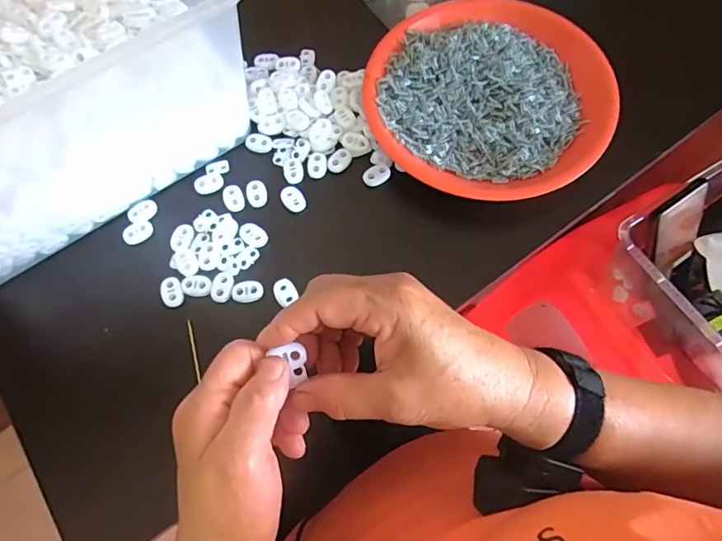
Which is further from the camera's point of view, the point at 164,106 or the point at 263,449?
the point at 164,106

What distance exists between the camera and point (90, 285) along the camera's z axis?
360mm

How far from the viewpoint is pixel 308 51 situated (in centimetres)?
43.2

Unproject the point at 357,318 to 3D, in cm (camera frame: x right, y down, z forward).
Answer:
(-0.2, 2.4, 23.9)

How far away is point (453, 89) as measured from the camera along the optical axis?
38.7 centimetres

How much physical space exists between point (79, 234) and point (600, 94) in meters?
0.423

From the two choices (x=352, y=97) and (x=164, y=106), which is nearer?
(x=164, y=106)

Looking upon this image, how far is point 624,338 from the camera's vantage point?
623 mm

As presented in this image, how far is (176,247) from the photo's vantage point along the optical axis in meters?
0.367

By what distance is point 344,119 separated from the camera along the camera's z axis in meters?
0.392

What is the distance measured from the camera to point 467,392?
0.237m

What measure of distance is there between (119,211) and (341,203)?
17.6 centimetres

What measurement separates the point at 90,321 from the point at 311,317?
0.202 meters

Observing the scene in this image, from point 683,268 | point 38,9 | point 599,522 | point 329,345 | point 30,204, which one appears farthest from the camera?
point 683,268

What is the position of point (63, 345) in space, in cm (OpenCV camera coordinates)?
(-21.3, 5.4, 34.3)

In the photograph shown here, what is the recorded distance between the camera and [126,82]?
0.342 m

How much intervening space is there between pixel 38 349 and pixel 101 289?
5.8 cm

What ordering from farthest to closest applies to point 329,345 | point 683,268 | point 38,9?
point 683,268, point 38,9, point 329,345

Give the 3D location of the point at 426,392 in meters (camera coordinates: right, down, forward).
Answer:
(0.032, 0.059, 0.234)

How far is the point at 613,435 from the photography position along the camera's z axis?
265 mm

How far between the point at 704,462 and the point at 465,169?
24.3 centimetres
